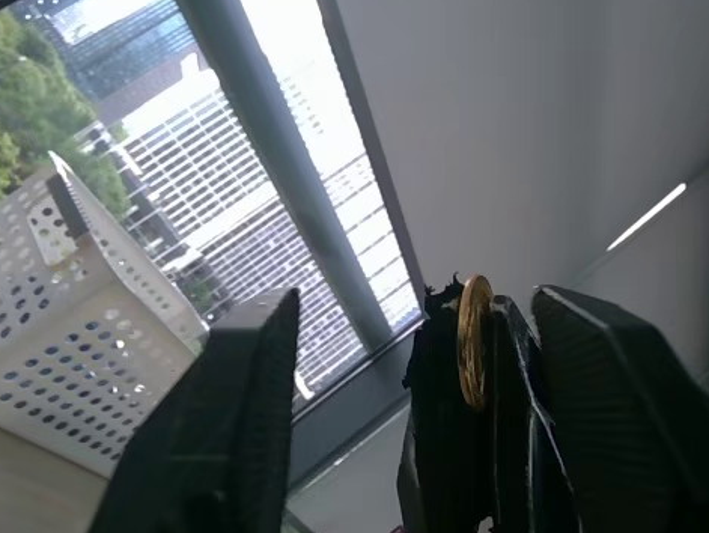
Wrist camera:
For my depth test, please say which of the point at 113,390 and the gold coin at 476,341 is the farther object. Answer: The point at 113,390
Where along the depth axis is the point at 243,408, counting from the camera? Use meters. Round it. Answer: 0.07 m
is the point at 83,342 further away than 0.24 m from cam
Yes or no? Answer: Yes
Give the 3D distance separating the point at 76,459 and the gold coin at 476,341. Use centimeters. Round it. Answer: 56 cm
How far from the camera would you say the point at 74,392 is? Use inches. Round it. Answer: 20 in
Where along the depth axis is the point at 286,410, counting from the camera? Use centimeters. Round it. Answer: 8 cm
